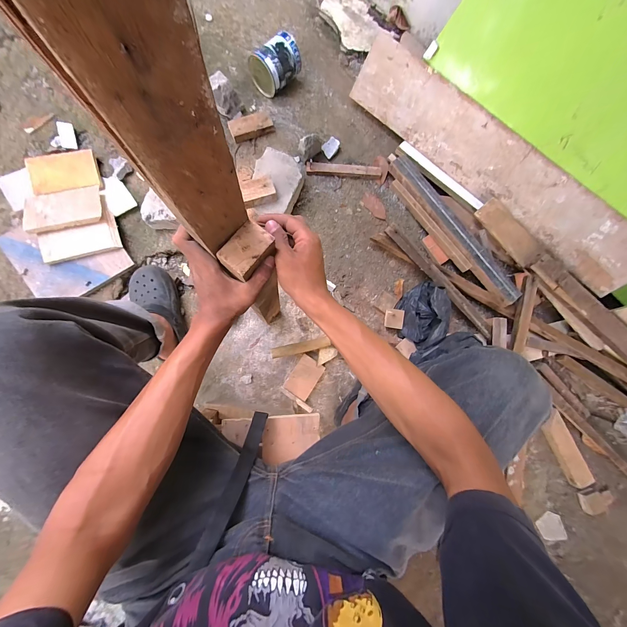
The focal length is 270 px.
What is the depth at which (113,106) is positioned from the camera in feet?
0.412

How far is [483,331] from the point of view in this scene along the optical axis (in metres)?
0.804

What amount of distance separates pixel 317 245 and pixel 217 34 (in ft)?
3.441

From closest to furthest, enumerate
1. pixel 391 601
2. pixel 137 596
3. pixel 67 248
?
pixel 391 601 < pixel 137 596 < pixel 67 248

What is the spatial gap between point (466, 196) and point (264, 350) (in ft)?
2.568

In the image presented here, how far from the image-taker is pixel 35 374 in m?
0.271

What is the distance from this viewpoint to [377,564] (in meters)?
0.366

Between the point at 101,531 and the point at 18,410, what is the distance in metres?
0.137

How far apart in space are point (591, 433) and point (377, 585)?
1007mm

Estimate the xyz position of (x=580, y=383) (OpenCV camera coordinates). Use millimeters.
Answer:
(860, 226, 877)

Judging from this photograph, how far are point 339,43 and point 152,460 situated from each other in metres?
1.276

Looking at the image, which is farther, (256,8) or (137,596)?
(256,8)

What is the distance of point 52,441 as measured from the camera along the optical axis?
10.75 inches

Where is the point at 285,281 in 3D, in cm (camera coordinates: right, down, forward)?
(-3.4, -3.9, 33.3)

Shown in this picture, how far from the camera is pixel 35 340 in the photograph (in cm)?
27.7

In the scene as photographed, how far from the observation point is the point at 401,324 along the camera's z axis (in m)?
0.799

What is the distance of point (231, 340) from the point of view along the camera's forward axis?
79.2 centimetres

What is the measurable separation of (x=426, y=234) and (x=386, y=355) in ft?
2.262

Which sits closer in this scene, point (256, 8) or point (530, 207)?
point (530, 207)

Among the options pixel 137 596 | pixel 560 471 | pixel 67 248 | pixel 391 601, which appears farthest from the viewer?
pixel 560 471

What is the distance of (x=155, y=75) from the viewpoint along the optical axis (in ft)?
0.424

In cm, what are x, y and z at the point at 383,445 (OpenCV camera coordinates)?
(10.2, 19.1, 39.5)
